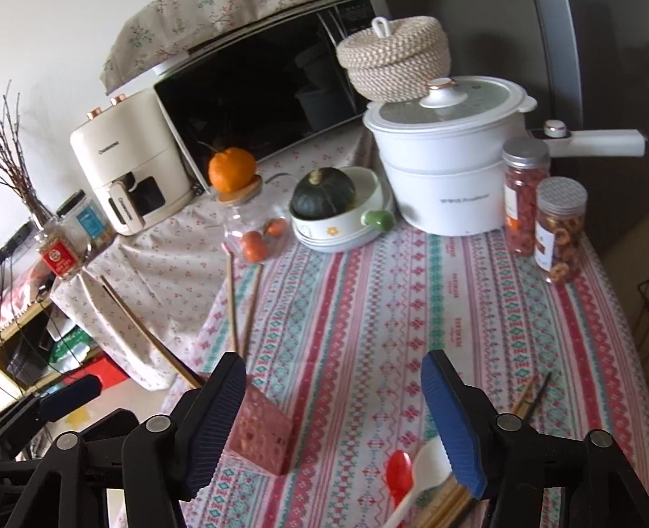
The white spoon at (424, 468) and the red spoon at (399, 470) are 24 mm apart.
The basket at (261, 436) and point (411, 372) are 171 mm apart.
Point (388, 32) and point (608, 290) are 475 mm apart.
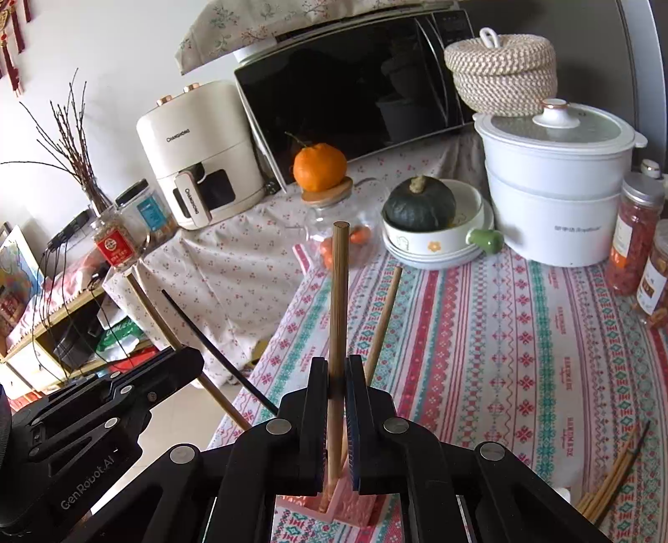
The white pot at (555, 188) and the darker wooden chopstick at (338, 293) are 306 mm apart.
The green squash at (420, 205) and the patterned tablecloth at (501, 334) are 198 mm apart.
Point (457, 237) and point (201, 229) are 531 mm apart.
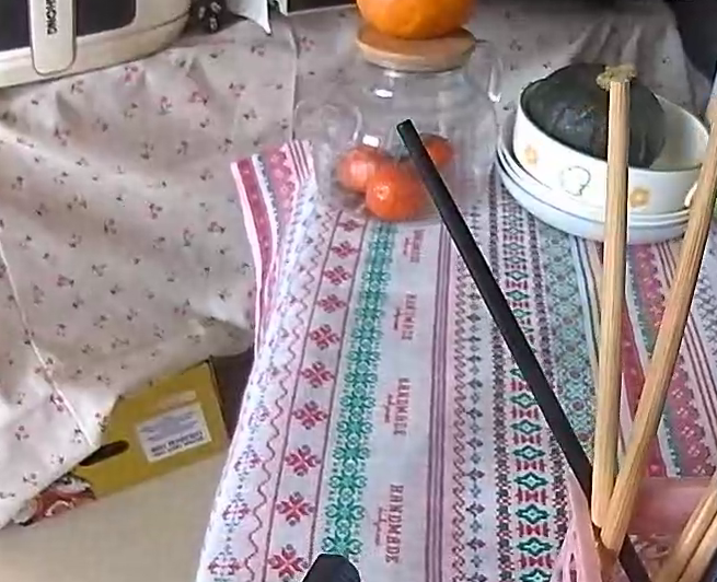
Point (583, 430) and point (507, 554) are 90 mm apart.
Point (419, 240) and the tabletop at (443, 510) are 214 mm apart.
Point (164, 298) and point (525, 468) are 445 mm apart.
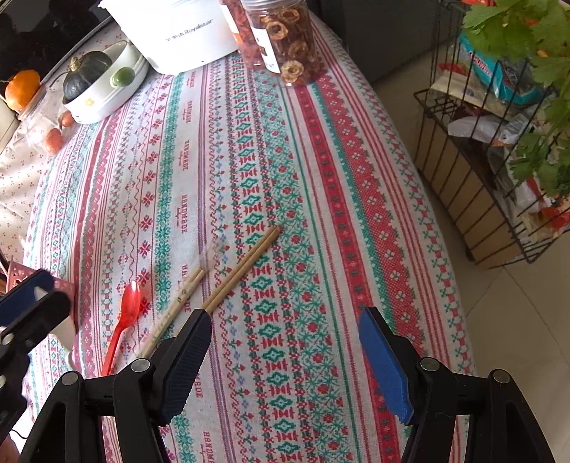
Point (255, 92) and the red plastic spoon at (122, 320) are 280 mm apart.
Point (303, 354) and point (451, 240) are 430 mm apart.
Point (140, 249) and point (296, 431) are 215 mm apart.
